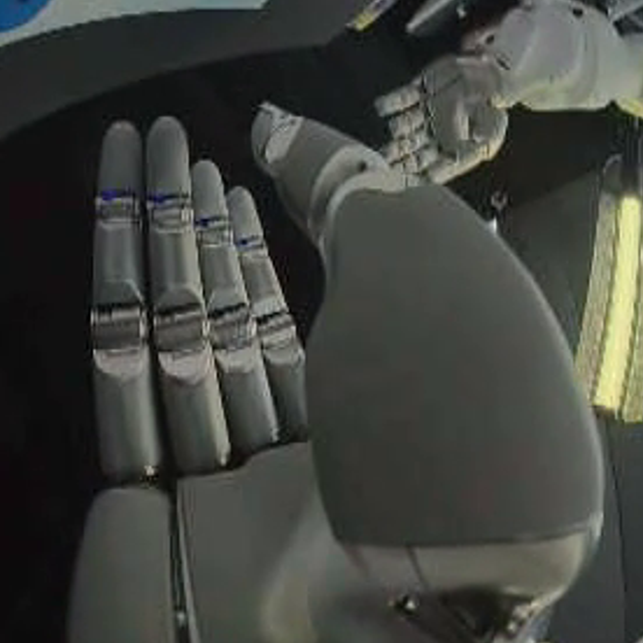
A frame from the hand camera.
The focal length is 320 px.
**Give me the range from the camera to the spot at pixel (178, 26).**
25 centimeters

**Estimate depth: the spot at pixel (131, 31).**
20 centimeters

**Is the spot at pixel (103, 82) less than 50 centimeters out from the lens?**
Yep

